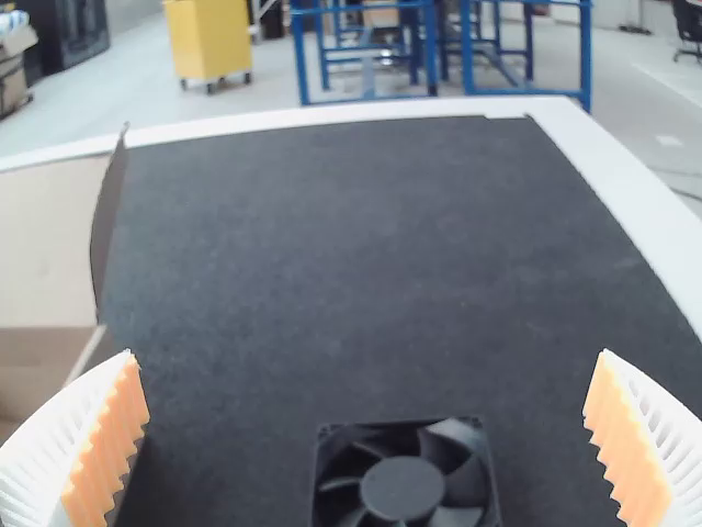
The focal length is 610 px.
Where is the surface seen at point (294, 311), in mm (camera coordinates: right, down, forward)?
(-52, 28, 489)

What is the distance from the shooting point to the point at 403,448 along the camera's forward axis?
0.316 m

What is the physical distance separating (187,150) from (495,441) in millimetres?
732

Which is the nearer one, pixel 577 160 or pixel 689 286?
pixel 689 286

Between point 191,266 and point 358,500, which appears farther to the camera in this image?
point 191,266

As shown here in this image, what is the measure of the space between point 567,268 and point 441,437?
255 millimetres

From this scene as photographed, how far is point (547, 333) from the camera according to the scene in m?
0.434

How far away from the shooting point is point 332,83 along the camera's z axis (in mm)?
4000

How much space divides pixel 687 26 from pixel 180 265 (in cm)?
673.7

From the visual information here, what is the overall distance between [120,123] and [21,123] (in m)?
1.583

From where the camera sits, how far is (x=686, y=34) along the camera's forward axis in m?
5.725

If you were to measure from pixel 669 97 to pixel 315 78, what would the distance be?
2795 millimetres

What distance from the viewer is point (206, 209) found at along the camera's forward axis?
2.268 ft

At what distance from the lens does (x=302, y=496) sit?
1.056ft

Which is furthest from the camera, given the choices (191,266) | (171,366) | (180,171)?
(180,171)

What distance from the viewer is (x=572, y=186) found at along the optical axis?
66.7cm

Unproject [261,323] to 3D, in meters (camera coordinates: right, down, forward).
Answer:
(-0.078, 0.037, 0.478)

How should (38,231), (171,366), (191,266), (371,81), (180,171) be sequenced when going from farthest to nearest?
(371,81) > (180,171) > (191,266) > (171,366) > (38,231)

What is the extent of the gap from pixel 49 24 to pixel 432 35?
4564 millimetres

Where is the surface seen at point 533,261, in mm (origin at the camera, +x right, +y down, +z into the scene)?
(156, -13, 524)

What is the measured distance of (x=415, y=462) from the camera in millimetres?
302

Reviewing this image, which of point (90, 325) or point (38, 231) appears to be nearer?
point (90, 325)

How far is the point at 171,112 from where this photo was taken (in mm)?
3881
